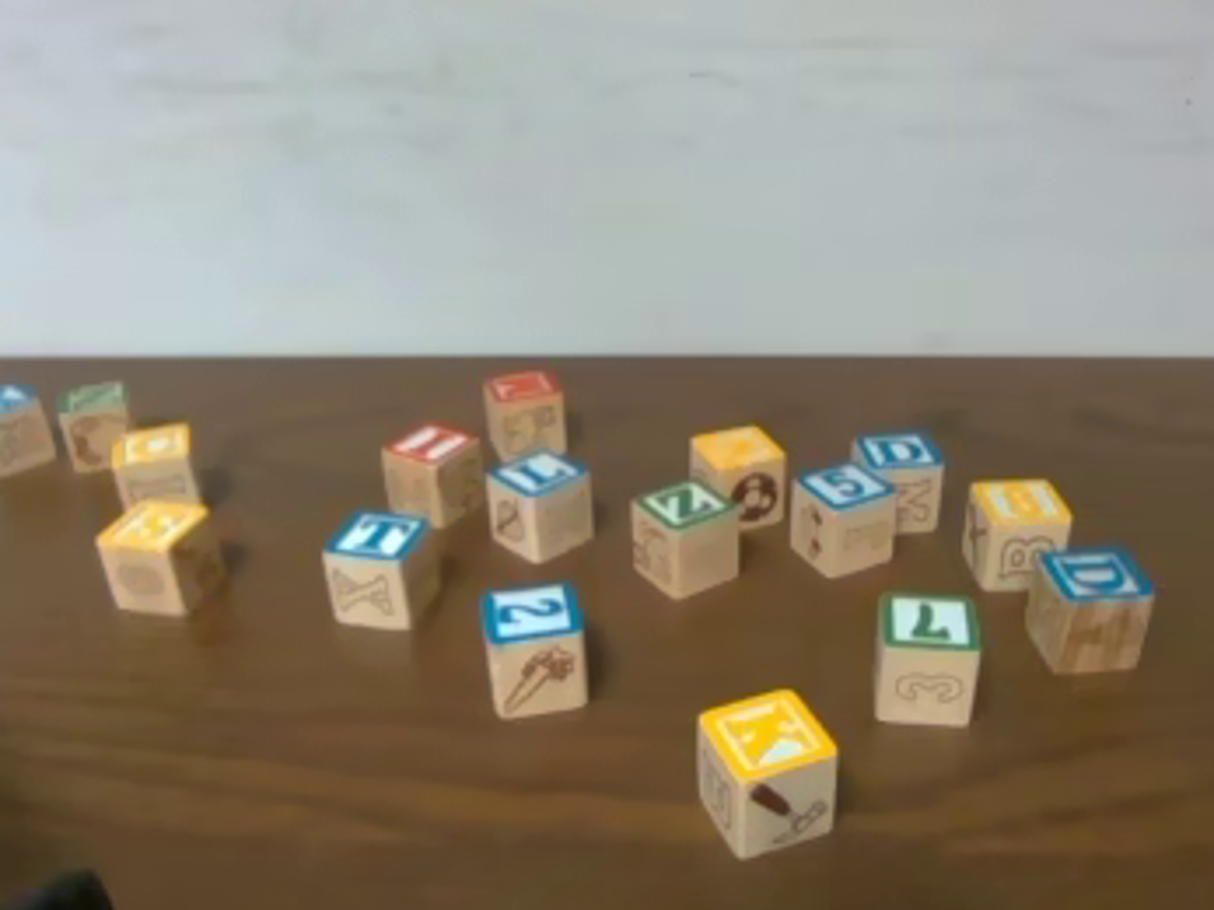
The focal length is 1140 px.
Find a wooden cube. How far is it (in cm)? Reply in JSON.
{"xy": [764, 740], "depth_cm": 31.0}
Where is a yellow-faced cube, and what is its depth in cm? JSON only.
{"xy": [1019, 516], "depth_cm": 41.3}
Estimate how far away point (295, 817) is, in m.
0.33
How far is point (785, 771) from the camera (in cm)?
30.1
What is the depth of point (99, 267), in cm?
60.2
